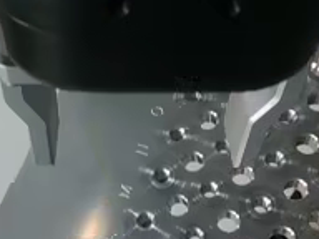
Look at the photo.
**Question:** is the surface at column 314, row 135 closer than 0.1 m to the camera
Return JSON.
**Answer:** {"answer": false}

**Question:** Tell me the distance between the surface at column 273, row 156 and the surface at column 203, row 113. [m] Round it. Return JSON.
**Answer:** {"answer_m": 0.03}

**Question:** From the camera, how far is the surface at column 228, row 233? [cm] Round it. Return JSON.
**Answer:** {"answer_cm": 20}

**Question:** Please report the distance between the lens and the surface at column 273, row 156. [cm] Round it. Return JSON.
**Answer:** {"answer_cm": 21}

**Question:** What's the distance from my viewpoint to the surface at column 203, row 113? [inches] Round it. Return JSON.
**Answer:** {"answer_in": 9}

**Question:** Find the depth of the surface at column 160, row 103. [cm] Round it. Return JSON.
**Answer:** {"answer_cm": 23}

